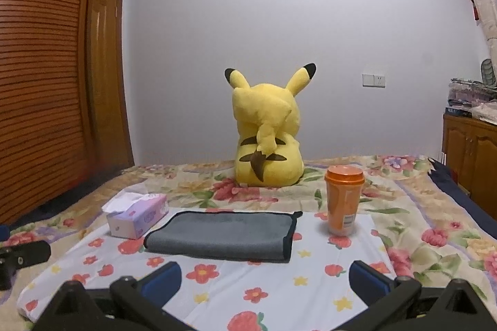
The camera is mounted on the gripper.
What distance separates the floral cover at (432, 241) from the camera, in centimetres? 49.5 cm
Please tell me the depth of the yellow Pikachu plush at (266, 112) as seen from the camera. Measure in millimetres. 759 mm
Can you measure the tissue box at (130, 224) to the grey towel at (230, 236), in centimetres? 23.6 cm
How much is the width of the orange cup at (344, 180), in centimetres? 6.6 cm
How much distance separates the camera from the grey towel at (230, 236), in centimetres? 50.9 cm
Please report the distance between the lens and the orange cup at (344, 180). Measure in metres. 0.472 m
